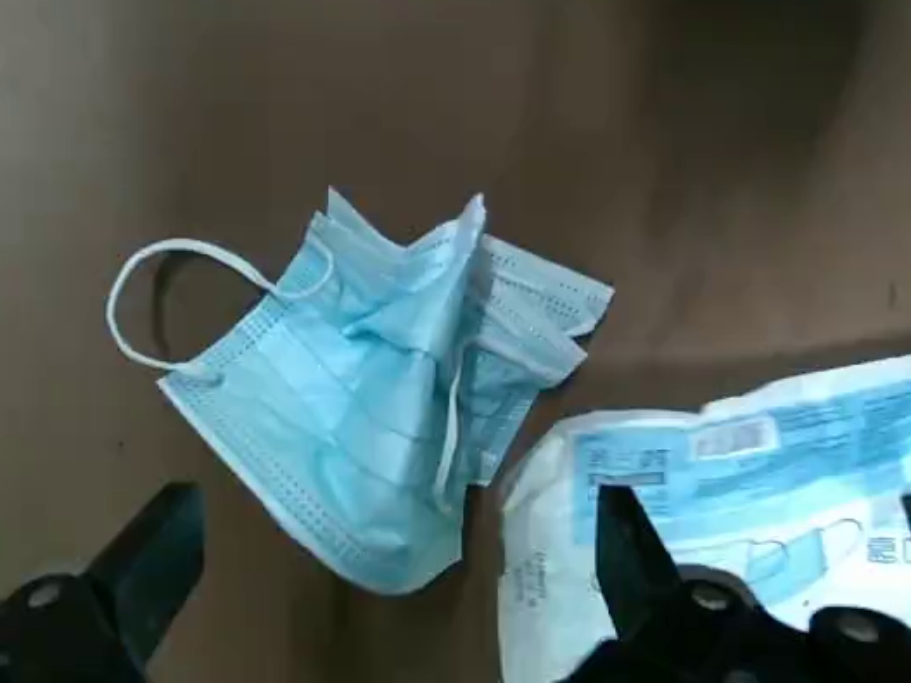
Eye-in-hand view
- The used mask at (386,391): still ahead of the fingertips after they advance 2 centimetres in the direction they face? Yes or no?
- Yes.
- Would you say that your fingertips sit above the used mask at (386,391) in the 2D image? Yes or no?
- No.
